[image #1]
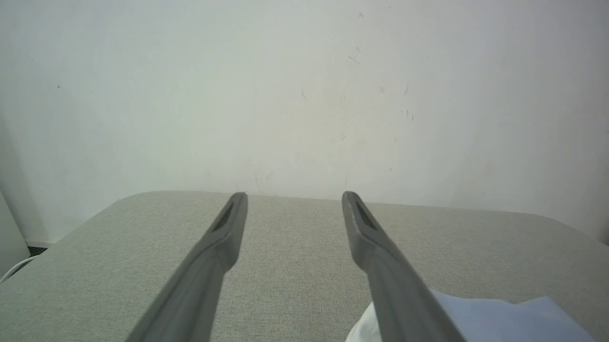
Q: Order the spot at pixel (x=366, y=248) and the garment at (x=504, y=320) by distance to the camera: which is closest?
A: the spot at pixel (x=366, y=248)
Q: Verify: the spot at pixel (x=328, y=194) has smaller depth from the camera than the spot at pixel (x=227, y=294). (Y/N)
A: N
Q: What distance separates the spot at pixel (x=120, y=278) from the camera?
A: 29.0 cm
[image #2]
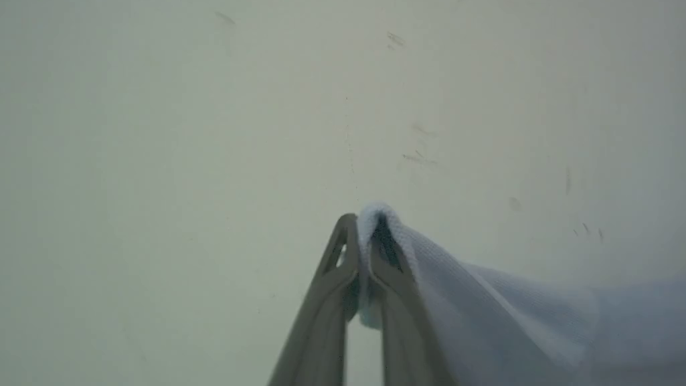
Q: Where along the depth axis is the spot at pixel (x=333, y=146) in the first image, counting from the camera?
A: 64.0 cm
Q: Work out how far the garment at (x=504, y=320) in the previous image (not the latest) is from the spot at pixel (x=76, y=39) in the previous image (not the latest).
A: 93.7 cm
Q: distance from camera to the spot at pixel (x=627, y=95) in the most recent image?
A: 23.8 cm
